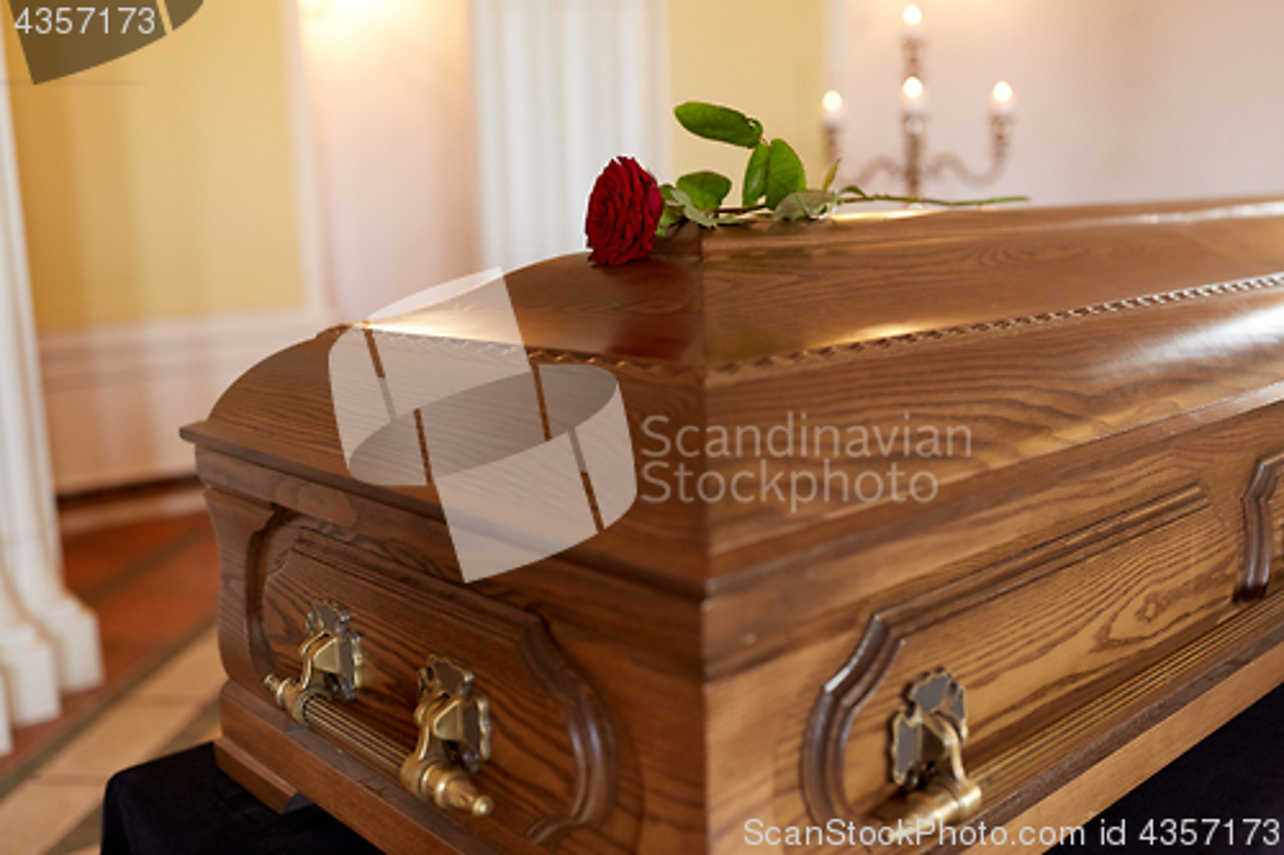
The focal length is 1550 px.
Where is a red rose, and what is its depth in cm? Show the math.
Location: (622, 214)
Edge pixels: (612, 265), (633, 160)
Apparent span = sqrt((633 - 612)^2 + (265 - 160)^2) = 107 px
True span ≈ 7.9 cm
Distance from the camera = focal length * true span / apparent span = 1550 * 7.9 / 107 = 114.4 cm
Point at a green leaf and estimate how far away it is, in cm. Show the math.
Location: (720, 124)
Edge pixels: (674, 109), (761, 137)
Apparent span = sqrt((761 - 674)^2 + (137 - 109)^2) = 91 px
True span ≈ 7.4 cm
Distance from the camera = focal length * true span / apparent span = 1550 * 7.4 / 91 = 126.0 cm
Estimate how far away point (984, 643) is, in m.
0.964
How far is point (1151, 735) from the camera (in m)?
1.103
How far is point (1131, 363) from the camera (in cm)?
107.2
